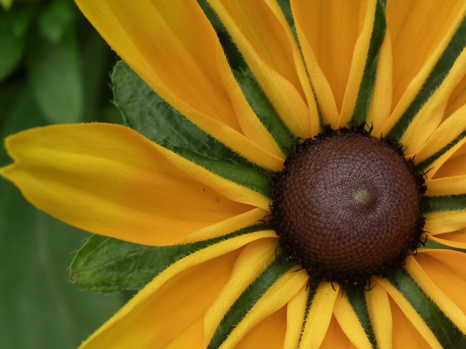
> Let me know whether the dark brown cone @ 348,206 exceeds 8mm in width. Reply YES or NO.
YES.
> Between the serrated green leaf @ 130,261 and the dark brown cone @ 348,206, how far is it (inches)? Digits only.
1.1
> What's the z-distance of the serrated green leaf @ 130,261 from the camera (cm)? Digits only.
11.4
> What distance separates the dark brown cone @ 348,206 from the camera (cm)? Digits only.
11.6
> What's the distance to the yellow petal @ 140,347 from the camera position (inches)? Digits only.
4.1
